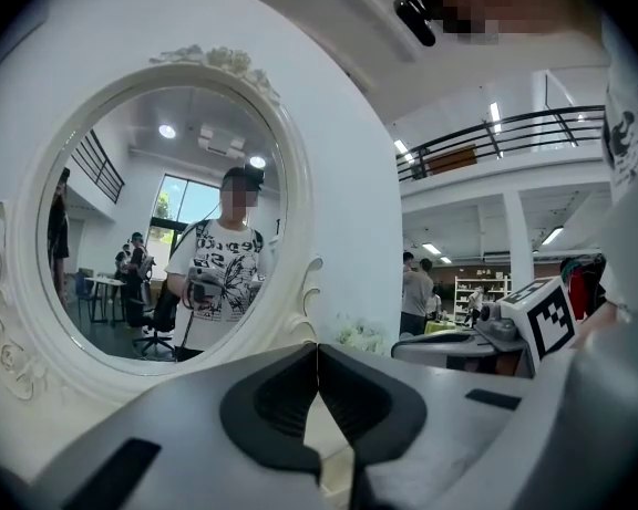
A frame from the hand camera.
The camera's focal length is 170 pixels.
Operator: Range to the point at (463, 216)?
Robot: 251.0 centimeters
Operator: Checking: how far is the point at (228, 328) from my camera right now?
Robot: 23.8 centimeters
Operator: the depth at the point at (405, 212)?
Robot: 265.8 centimeters
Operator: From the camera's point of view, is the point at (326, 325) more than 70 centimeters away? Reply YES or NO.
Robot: NO
